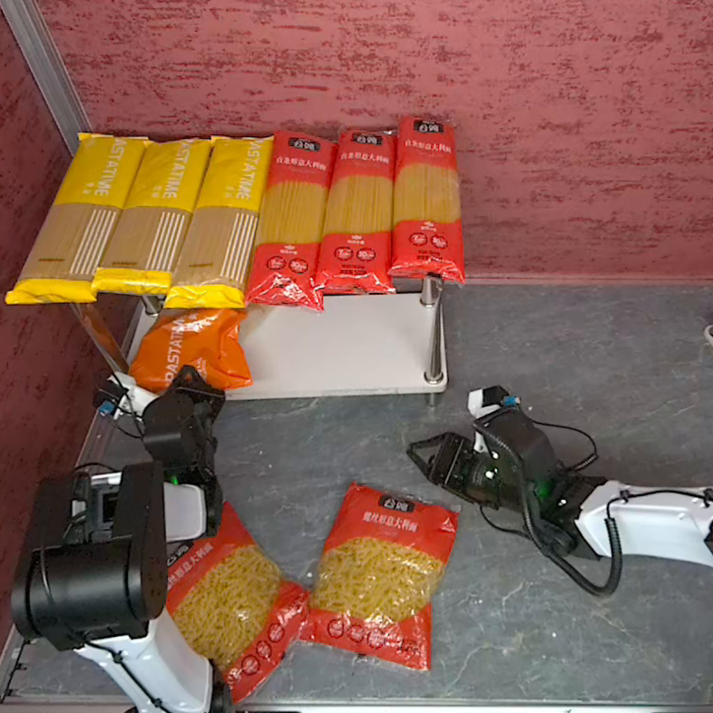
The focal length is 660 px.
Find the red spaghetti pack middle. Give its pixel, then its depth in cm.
(358, 235), 75.8 cm
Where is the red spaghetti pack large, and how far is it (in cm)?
(294, 201), 80.0 cm
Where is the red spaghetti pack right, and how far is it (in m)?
(426, 244), 0.756 m
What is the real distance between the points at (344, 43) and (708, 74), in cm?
52.0
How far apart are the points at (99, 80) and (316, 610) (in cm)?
80.9
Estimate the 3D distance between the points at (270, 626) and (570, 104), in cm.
82.5
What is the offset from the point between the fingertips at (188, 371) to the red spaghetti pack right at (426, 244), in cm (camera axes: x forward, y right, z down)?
-18.8, 34.4, -15.4
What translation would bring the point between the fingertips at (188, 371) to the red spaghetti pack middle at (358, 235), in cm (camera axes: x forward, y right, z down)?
-18.6, 26.6, -16.5
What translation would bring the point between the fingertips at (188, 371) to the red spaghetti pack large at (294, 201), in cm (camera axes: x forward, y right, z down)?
-14.4, 18.3, -21.2
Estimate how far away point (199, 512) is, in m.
0.71
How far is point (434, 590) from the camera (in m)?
0.86
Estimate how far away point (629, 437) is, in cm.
103.4
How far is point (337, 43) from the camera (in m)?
0.91
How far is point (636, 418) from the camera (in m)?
1.05
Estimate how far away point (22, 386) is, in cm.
90.2
